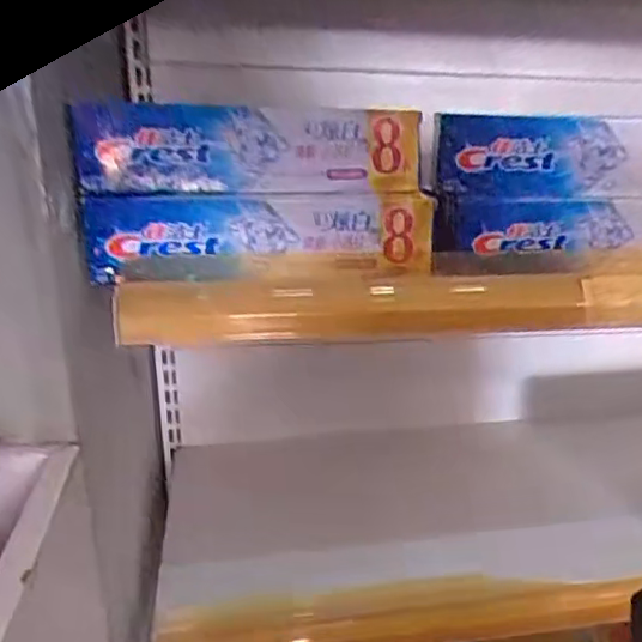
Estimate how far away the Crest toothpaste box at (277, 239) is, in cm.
49.2
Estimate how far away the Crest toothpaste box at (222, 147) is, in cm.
48.9
